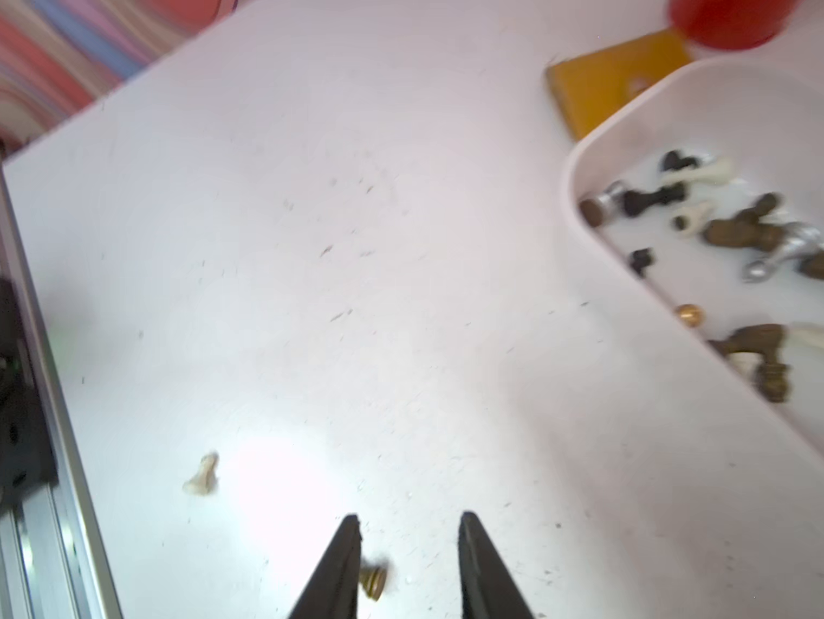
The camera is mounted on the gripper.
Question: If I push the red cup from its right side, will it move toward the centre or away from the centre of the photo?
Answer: toward the centre

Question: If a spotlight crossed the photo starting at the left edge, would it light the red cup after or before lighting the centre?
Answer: after

